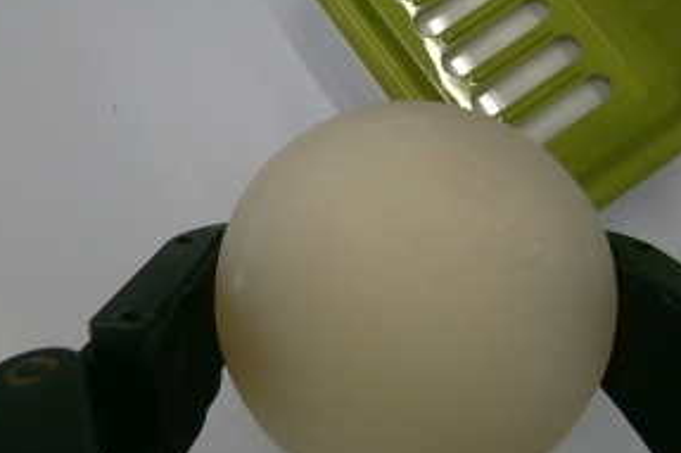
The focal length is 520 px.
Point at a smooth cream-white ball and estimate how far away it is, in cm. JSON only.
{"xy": [418, 276], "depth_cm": 7.3}
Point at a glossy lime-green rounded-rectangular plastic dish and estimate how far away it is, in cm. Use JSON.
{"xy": [561, 32], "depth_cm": 17.3}
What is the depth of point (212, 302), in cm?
8.3
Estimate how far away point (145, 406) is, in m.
0.066
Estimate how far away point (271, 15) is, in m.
0.192
